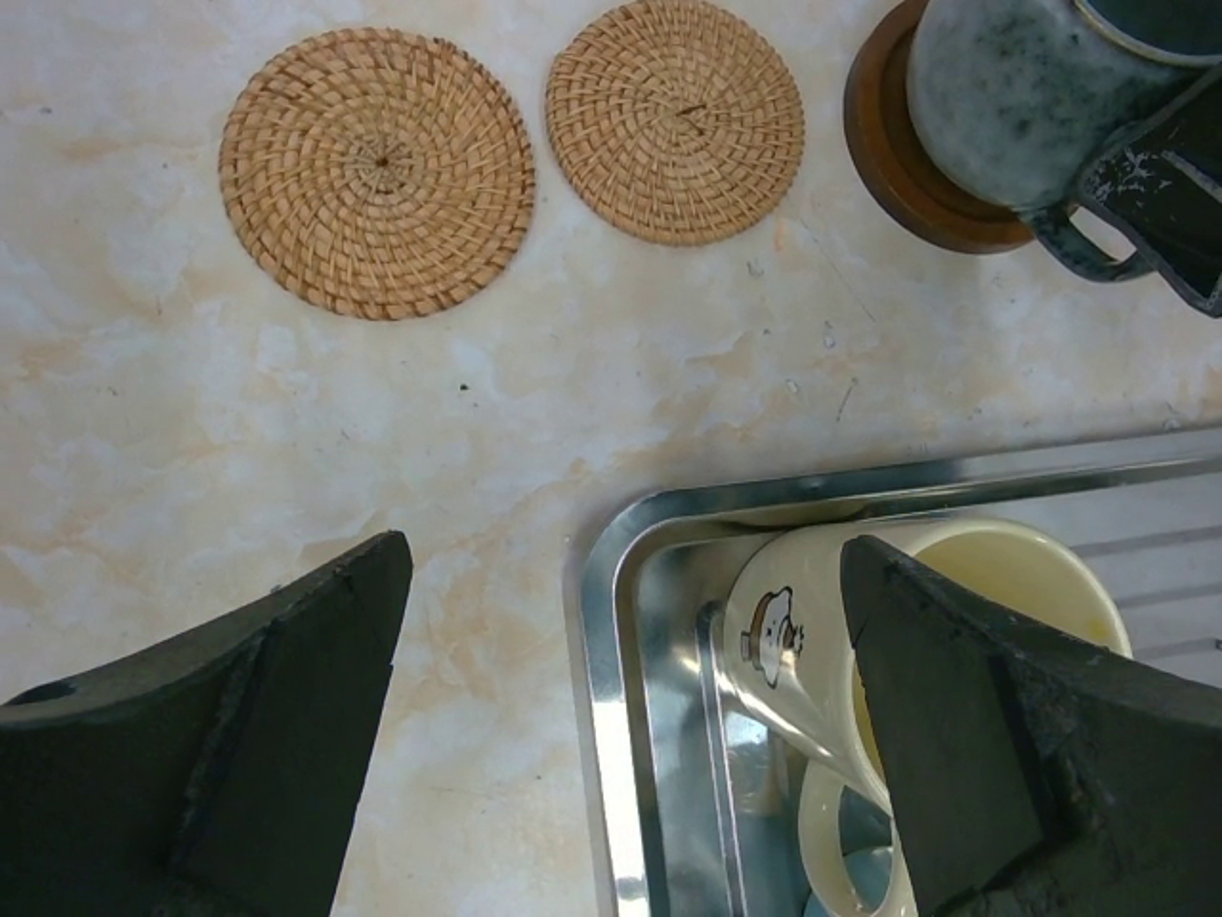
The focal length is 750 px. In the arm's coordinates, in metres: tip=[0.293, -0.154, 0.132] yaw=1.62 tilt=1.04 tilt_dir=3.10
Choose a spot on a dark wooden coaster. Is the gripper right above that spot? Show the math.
Dark wooden coaster: at (896, 144)
Going straight down, the gripper lands at: (581, 566)
Gap right in the image ≈ 0.119 m
Gap up in the image ≈ 0.160 m
Image right, in the arm's axes = (cos(yaw), sin(yaw)) = (cos(1.62), sin(1.62)) = (-0.049, 0.999)
Image up, in the arm's axes = (-sin(yaw), cos(yaw)) = (-0.999, -0.049)
Move = gap right × image right + gap up × image up = 0.119 × (-0.049, 0.999) + 0.160 × (-0.999, -0.049) = (-0.166, 0.111) m
Target = tip + move = (0.293, -0.154) + (-0.166, 0.111) = (0.127, -0.043) m
Distance to move = √((-0.166)² + 0.111²) = 0.200 m
Lined up (within 0.02 m)? 0.200 ≥ 0.02, so no
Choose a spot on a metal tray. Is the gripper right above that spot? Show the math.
Metal tray: at (602, 669)
Going straight down, the gripper lands at: (581, 566)
Gap right in the image ≈ 0.007 m
Gap up in the image ≈ -0.034 m
Image right, in the arm's axes = (cos(yaw), sin(yaw)) = (cos(1.62), sin(1.62)) = (-0.049, 0.999)
Image up, in the arm's axes = (-sin(yaw), cos(yaw)) = (-0.999, -0.049)
Move = gap right × image right + gap up × image up = 0.007 × (-0.049, 0.999) + (-0.034) × (-0.999, -0.049) = (0.034, 0.009) m
Target = tip + move = (0.293, -0.154) + (0.034, 0.009) = (0.327, -0.145) m
Distance to move = √(0.034² + 0.009²) = 0.035 m
Lined up (within 0.02 m)? 0.035 ≥ 0.02, so no
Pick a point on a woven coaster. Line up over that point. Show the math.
Woven coaster: at (377, 170)
Going straight down, the gripper lands at: (581, 566)
Gap right in the image ≈ -0.073 m
Gap up in the image ≈ 0.136 m
Image right, in the arm's axes = (cos(yaw), sin(yaw)) = (cos(1.62), sin(1.62)) = (-0.049, 0.999)
Image up, in the arm's axes = (-sin(yaw), cos(yaw)) = (-0.999, -0.049)
Move = gap right × image right + gap up × image up = -0.073 × (-0.049, 0.999) + 0.136 × (-0.999, -0.049) = (-0.132, -0.080) m
Target = tip + move = (0.293, -0.154) + (-0.132, -0.080) = (0.161, -0.234) m
Distance to move = √((-0.132)² + (-0.080)²) = 0.154 m
Lined up to begin with (within 0.02 m)? 0.154 ≥ 0.02, so no
